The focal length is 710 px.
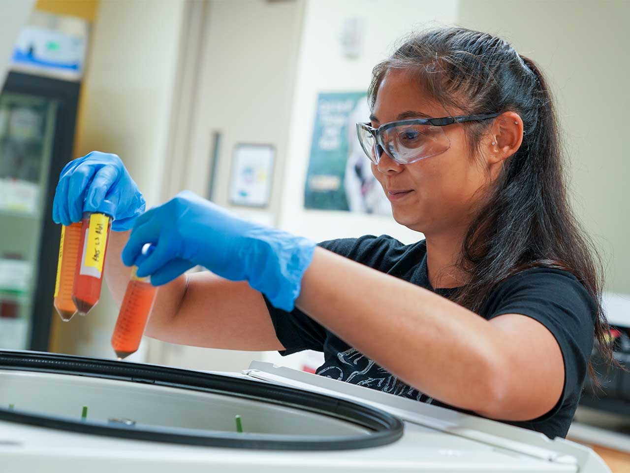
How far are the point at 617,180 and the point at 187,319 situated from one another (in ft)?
4.54

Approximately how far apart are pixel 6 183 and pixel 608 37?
11.0 ft

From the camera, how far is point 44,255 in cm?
406

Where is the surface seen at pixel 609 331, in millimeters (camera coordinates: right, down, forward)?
(479, 155, 1156)

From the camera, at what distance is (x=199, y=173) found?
3.68m

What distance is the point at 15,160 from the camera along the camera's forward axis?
4199mm

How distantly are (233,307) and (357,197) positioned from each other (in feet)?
5.22

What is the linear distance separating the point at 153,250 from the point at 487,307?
49cm

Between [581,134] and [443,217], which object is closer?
[443,217]

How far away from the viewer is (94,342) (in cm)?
406

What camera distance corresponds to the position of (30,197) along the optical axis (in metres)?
4.14

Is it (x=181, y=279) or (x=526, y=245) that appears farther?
(x=181, y=279)

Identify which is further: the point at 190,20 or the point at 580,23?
the point at 190,20

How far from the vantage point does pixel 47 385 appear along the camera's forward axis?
84cm

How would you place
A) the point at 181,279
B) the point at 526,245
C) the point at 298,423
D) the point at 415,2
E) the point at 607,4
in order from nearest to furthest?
the point at 298,423 < the point at 526,245 < the point at 181,279 < the point at 607,4 < the point at 415,2

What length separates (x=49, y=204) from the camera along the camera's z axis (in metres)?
4.02

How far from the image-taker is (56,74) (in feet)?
13.7

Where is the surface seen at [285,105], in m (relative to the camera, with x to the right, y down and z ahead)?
(-0.14, -0.60, 3.27)

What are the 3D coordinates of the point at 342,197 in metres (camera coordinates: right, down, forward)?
(0.11, -0.16, 2.91)

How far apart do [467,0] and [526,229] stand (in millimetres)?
1548

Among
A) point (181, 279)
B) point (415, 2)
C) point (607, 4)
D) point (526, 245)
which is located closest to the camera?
point (526, 245)

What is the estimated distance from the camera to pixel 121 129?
13.5 feet

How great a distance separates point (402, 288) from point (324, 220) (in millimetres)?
2199
